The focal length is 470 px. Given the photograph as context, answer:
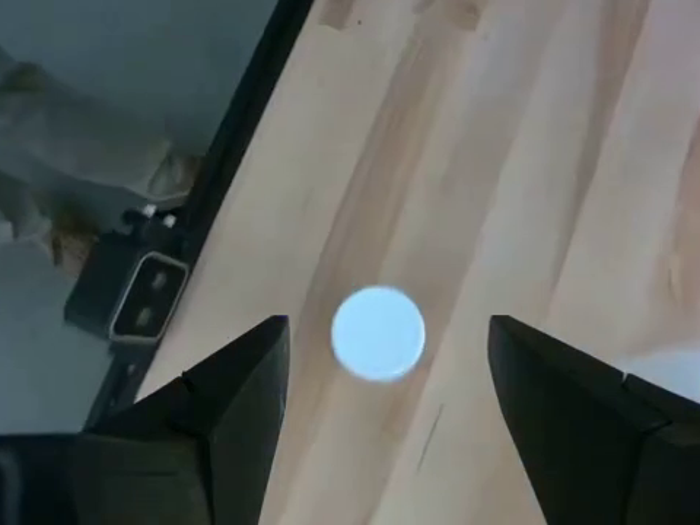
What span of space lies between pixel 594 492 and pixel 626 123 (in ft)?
0.83

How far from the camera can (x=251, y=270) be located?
0.26 meters

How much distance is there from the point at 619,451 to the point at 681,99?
27.5cm

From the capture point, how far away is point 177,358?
258mm

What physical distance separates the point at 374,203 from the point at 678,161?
170 mm

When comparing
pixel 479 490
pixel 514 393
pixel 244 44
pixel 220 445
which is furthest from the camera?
pixel 244 44

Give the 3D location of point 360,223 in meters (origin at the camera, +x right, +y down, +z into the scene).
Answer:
(0.006, -0.021, 0.263)

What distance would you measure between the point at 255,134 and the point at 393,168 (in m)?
0.08

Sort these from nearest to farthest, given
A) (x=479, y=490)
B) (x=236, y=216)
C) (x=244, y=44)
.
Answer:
1. (x=479, y=490)
2. (x=236, y=216)
3. (x=244, y=44)

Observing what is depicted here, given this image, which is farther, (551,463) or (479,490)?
(479,490)

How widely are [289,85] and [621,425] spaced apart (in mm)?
261

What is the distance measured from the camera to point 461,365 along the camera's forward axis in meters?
0.25

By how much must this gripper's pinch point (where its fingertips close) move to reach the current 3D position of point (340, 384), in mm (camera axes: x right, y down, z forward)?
(-16, 45, 140)

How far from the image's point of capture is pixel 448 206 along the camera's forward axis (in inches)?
10.29

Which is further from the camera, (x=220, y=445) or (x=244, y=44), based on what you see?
(x=244, y=44)

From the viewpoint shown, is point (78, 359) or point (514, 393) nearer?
point (514, 393)

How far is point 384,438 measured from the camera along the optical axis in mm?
243

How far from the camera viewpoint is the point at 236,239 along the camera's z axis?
0.27 m

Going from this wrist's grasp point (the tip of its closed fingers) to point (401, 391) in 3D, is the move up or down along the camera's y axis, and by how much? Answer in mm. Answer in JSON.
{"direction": "down", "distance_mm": 49}

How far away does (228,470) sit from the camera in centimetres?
6.6

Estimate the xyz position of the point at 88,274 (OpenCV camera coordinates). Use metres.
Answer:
(-0.118, 0.006, 0.214)

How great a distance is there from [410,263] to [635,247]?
12.0 centimetres

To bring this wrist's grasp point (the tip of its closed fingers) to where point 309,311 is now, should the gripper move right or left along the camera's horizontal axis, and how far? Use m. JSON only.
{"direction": "left", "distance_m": 0.033}

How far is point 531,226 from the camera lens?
25.6cm

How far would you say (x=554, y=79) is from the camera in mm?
270

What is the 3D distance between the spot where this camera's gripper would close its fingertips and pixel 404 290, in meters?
0.15

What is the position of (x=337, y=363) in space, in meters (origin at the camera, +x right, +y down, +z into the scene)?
(-0.007, 0.054, 0.251)
